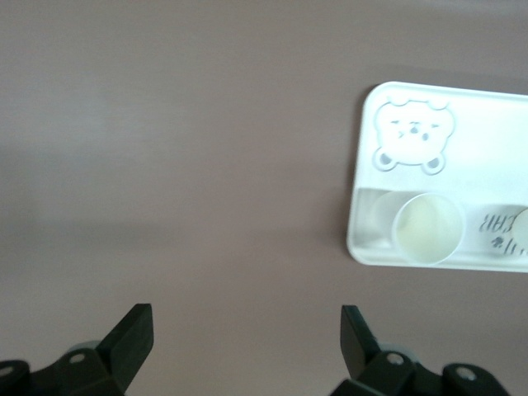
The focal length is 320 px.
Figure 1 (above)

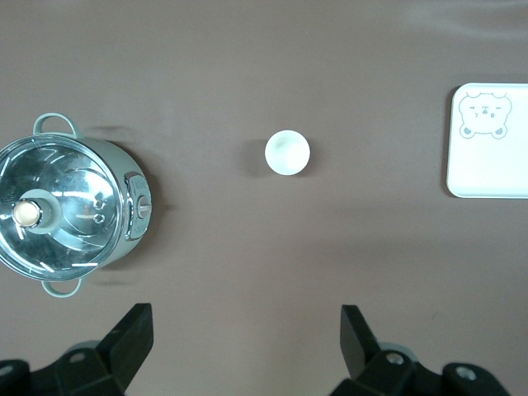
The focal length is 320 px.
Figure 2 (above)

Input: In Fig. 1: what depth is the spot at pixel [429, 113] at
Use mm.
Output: 384 mm
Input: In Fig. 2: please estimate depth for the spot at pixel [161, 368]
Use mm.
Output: 683 mm
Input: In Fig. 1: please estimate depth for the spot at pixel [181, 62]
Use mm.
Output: 359 mm
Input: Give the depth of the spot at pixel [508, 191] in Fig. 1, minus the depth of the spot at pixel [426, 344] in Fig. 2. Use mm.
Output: -261 mm
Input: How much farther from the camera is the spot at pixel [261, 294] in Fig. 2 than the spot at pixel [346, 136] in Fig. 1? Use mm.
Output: 279 mm
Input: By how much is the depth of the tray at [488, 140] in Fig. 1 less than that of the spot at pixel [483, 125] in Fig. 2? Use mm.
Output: 229 mm
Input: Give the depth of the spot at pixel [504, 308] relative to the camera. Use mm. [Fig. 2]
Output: 661 mm
